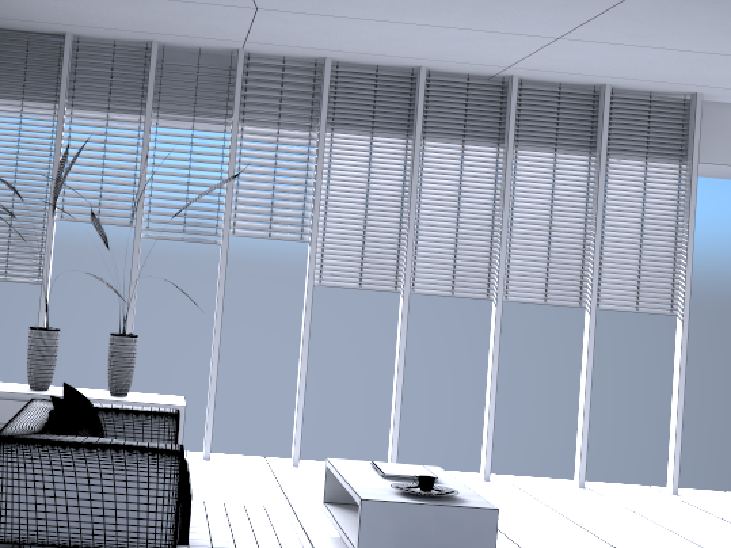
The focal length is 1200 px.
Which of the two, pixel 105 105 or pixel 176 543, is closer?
pixel 176 543

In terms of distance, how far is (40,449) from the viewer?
537cm

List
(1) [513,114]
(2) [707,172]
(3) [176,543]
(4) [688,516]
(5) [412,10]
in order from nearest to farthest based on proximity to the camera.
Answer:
(3) [176,543], (5) [412,10], (4) [688,516], (1) [513,114], (2) [707,172]

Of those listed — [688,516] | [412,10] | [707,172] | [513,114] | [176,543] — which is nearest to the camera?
[176,543]

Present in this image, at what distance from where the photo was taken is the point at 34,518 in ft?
17.6

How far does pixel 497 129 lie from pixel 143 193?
2.75 metres

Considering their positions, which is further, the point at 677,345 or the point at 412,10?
the point at 677,345

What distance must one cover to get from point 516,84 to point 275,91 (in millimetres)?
1821

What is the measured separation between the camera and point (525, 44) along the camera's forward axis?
8014 millimetres

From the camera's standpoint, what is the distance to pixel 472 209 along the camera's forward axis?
9.26m

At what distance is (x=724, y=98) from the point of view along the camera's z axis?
958 cm

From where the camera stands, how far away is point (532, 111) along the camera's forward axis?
9314 mm

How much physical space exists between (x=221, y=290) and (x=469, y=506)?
11.7 ft

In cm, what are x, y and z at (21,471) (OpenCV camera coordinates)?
(-156, 90, 536)

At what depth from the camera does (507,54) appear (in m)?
8.41

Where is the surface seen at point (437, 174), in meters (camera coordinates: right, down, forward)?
(0.54, -0.76, 9.18)

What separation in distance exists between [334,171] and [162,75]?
1520 mm

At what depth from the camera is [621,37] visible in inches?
300

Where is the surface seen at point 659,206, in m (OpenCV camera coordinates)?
(2.26, -0.53, 9.49)

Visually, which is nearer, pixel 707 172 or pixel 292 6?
pixel 292 6

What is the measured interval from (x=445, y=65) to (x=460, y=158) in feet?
2.38

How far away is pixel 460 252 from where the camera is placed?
922 centimetres

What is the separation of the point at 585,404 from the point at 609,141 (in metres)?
2.02
